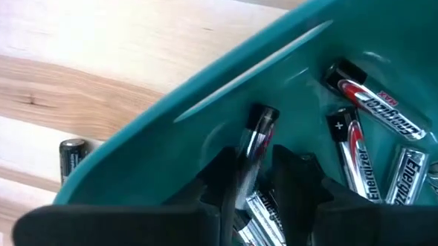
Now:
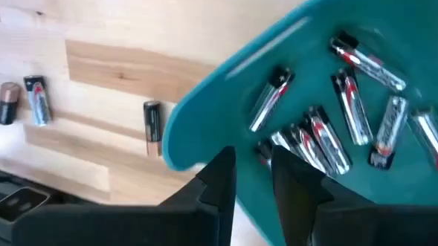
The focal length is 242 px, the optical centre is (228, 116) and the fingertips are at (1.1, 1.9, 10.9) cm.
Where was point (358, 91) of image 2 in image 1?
[363, 140]
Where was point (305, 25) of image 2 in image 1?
[297, 47]
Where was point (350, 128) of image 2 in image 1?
[353, 188]
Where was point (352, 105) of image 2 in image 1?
[356, 159]
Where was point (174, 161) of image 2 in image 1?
out of view
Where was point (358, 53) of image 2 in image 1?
[366, 90]
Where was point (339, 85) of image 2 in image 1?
[339, 131]
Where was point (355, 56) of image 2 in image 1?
[361, 93]
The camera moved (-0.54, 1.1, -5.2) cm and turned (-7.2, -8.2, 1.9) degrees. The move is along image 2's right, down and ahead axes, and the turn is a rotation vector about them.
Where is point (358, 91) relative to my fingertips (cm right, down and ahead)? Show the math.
In image 1: (363, 140)
Lens distortion: small
Without the rotation = (363, 140) rotated by (7.2, 8.2, -1.9) degrees = (412, 105)
Parallax in x = 412 − 358 = 54 px
Pixels from centre = 412 − 228 = 184 px
Depth = (focal length × move right − pixels from centre × move ahead) ÷ parallax = (242 × (-0.54) − 184 × (-5.2)) ÷ 54 = (-130.68 − (-956.8)) ÷ 54 = 826.12 ÷ 54 = 15.3 cm
Right of the camera = (x − centre x) × depth ÷ focal length = (358 − 228) × 15.3 ÷ 242 = 8.2 cm
Down from the camera = (y − centre y) × depth ÷ focal length = (91 − 116) × 15.3 ÷ 242 = -1.6 cm
Offset = (right, down, depth) − fingertips = (8.2, -1.6, 15.3) − (1.1, 1.9, 10.9) = (7.1, -3.5, 4.4) cm
Between the fingers? no
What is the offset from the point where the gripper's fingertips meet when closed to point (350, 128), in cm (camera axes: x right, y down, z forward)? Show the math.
In image 1: (353, 188)
Lens distortion: small
Without the rotation = (353, 188) rotated by (7.2, 8.2, -1.9) degrees = (398, 156)
Parallax in x = 398 − 350 = 48 px
Pixels from centre = 398 − 228 = 170 px
Depth = (focal length × move right − pixels from centre × move ahead) ÷ parallax = (242 × (-0.54) − 170 × (-5.2)) ÷ 48 = (-130.68 − (-884)) ÷ 48 = 753.32 ÷ 48 = 15.7 cm
Right of the camera = (x − centre x) × depth ÷ focal length = (350 − 228) × 15.7 ÷ 242 = 7.9 cm
Down from the camera = (y − centre y) × depth ÷ focal length = (128 − 116) × 15.7 ÷ 242 = 0.8 cm
Offset = (right, down, depth) − fingertips = (7.9, 0.8, 15.7) − (1.1, 1.9, 10.9) = (6.8, -1.1, 4.8) cm
Between the fingers? no
